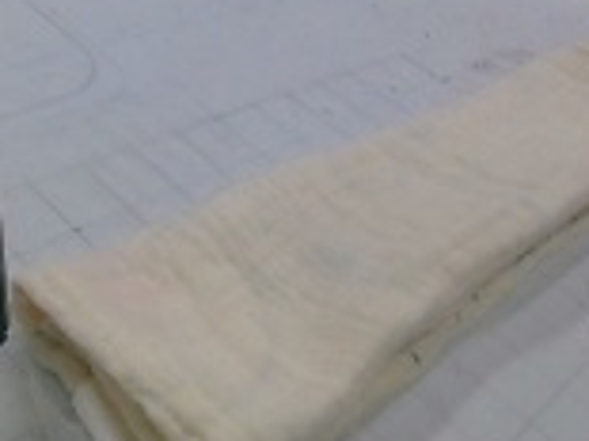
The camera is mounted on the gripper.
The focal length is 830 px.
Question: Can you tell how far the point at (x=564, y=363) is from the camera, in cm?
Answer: 24.6 cm

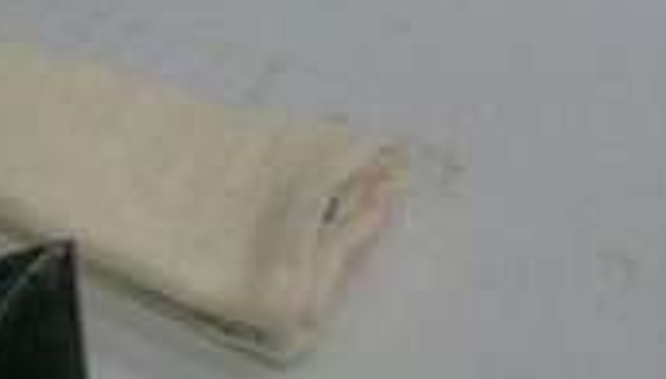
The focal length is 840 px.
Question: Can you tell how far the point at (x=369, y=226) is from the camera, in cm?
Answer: 22.1 cm

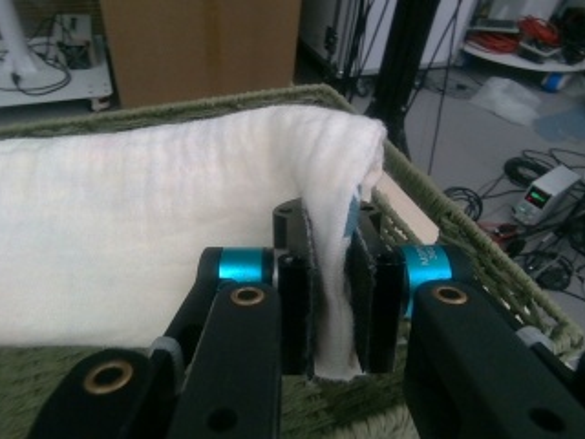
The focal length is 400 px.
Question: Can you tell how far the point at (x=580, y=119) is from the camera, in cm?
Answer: 205.4 cm

